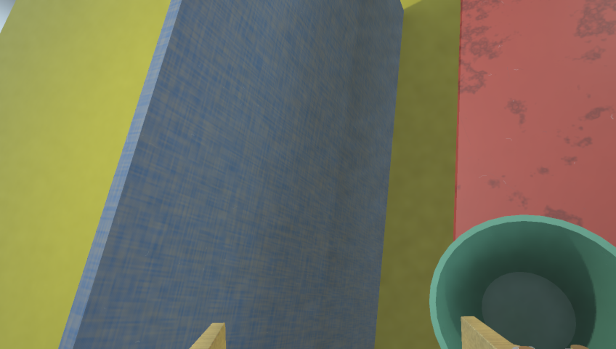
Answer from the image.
**Which one is more distant from the lens: the surface at (431, 9) or the surface at (593, 225)? Tell me briefly.**
The surface at (431, 9).

**Please report the distance between the lens and the cup seen at (527, 284). Tell me briefly.**
About 245 mm.

**depth of the surface at (121, 190)
Answer in a sentence.**
It's roughly 322 mm from the lens.

**the surface at (196, 330) further from lens than the surface at (89, 245)
Write 1 for yes and 0 for no.**
0

**closer one? the surface at (431, 344) / the surface at (290, 264)
Tell me briefly.**
The surface at (290, 264), by the look of it.

**Distance of the surface at (593, 225) relative to the cup seen at (527, 284)? Tell me briefly.**
approx 59 mm

